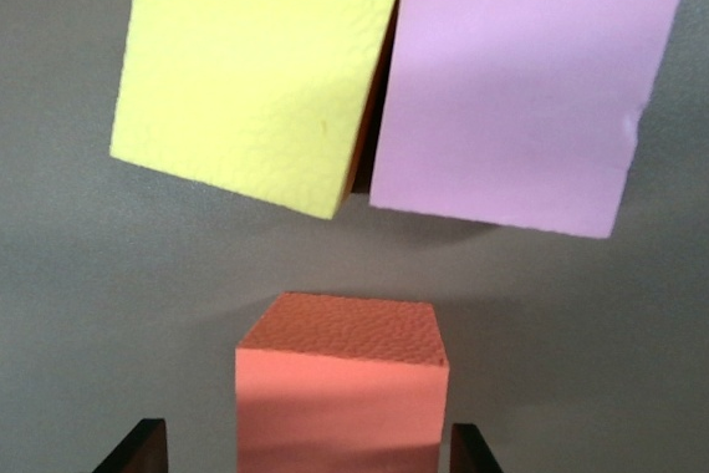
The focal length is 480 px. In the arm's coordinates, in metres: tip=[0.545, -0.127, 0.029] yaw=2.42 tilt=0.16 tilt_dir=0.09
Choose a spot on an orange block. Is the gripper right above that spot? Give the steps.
Orange block: pixel (342, 375)
Spot straight below the gripper: (309, 447)
Gap right in the image ≈ 0.014 m
Gap up in the image ≈ 0.038 m
Image right, in the arm's axes = (cos(yaw), sin(yaw)) = (cos(2.42), sin(2.42)) = (-0.751, 0.661)
Image up, in the arm's axes = (-sin(yaw), cos(yaw)) = (-0.661, -0.751)
Move = gap right × image right + gap up × image up = 0.014 × (-0.751, 0.661) + 0.038 × (-0.661, -0.751) = (-0.036, -0.019) m
Target = tip + move = (0.545, -0.127) + (-0.036, -0.019) = (0.509, -0.146) m
Length of the move = √((-0.036)² + (-0.019)²) = 0.041 m
Lined up (within 0.02 m)? 0.041 ≥ 0.02, so no
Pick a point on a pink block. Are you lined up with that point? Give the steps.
Pink block: pixel (525, 61)
Spot straight below the gripper: (309, 447)
Gap right in the image ≈ 0.058 m
Gap up in the image ≈ 0.117 m
Image right, in the arm's axes = (cos(yaw), sin(yaw)) = (cos(2.42), sin(2.42)) = (-0.751, 0.661)
Image up, in the arm's axes = (-sin(yaw), cos(yaw)) = (-0.661, -0.751)
Move = gap right × image right + gap up × image up = 0.058 × (-0.751, 0.661) + 0.117 × (-0.661, -0.751) = (-0.121, -0.050) m
Target = tip + move = (0.545, -0.127) + (-0.121, -0.050) = (0.424, -0.177) m
Length of the move = √((-0.121)² + (-0.050)²) = 0.131 m
Lined up (within 0.02 m)? 0.131 ≥ 0.02, so no
